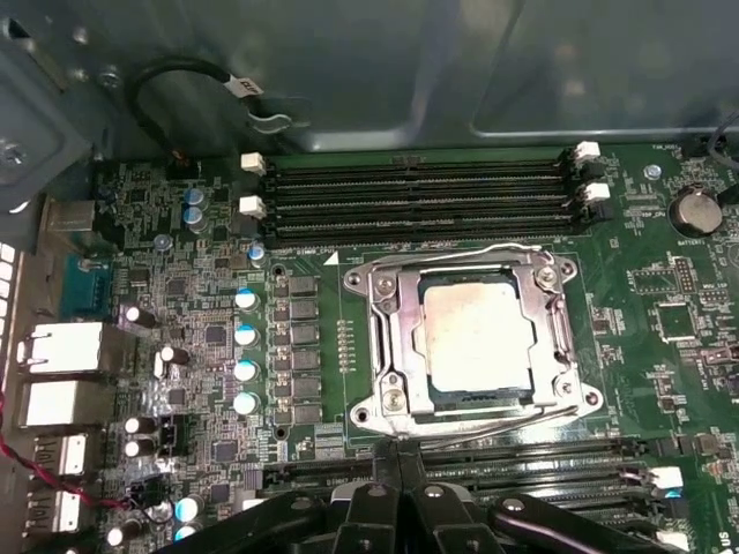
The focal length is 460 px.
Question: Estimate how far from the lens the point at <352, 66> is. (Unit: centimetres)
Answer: 17.0 centimetres, roughly.

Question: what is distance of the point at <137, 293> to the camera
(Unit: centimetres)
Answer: It's roughly 19.3 centimetres from the lens.

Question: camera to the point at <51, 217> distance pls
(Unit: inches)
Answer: About 6.8 inches.

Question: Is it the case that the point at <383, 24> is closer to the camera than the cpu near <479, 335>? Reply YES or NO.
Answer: YES.

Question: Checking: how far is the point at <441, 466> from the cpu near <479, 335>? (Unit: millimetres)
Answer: About 53 millimetres apart.

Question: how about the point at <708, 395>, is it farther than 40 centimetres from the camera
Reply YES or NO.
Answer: NO.

